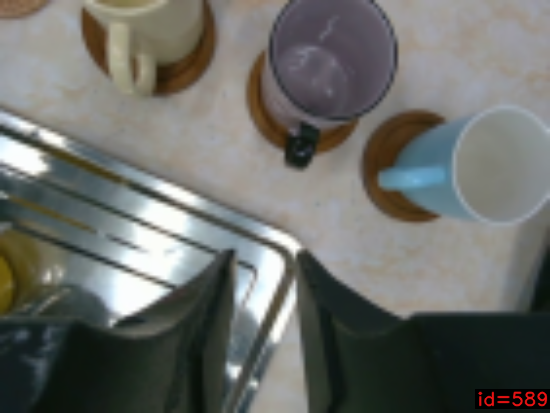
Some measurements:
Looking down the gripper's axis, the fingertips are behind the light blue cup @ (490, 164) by 12.9 centimetres.
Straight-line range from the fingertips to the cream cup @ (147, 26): 16.7 centimetres.
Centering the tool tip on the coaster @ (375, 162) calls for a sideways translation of 9.9 centimetres to the right.
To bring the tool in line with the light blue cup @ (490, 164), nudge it right.
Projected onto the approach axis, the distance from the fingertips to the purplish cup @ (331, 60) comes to 21.2 centimetres.
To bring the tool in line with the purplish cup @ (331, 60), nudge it right.
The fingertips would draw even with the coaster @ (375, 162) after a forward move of 15.8 centimetres.
